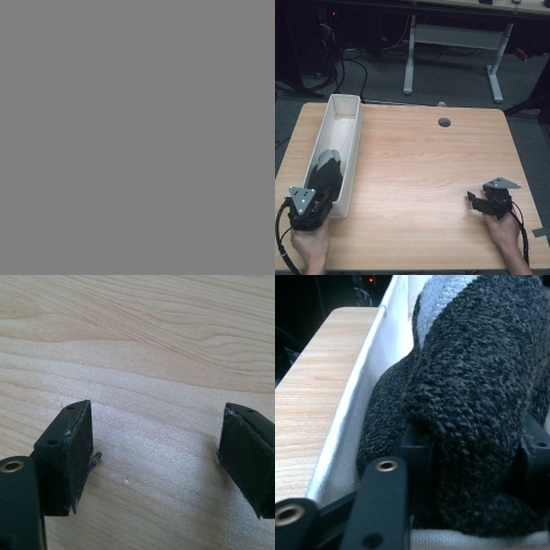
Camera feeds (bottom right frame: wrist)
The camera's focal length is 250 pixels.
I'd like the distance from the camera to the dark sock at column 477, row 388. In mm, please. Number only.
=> 74
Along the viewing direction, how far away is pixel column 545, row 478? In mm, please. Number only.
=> 72
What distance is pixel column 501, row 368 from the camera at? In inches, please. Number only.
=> 3.0
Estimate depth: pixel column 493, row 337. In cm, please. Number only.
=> 8.1
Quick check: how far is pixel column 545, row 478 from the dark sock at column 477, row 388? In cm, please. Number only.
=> 3.5
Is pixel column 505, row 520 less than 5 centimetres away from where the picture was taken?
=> No.
